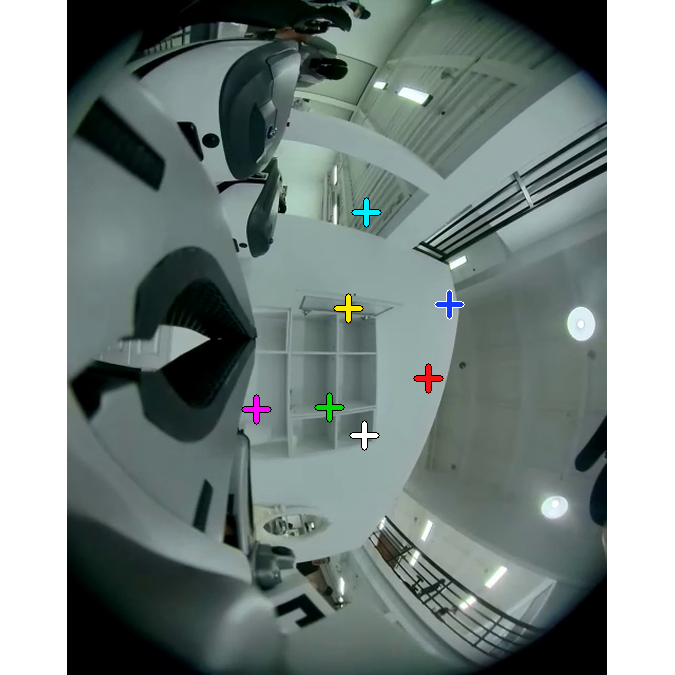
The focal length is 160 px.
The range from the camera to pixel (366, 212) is 2739 mm.
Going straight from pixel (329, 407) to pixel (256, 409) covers 564 mm.
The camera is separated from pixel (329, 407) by 1089 mm.
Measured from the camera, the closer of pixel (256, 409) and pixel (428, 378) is pixel (256, 409).
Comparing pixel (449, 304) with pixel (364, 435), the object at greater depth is pixel (449, 304).
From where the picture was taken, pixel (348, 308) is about 1002 mm away.
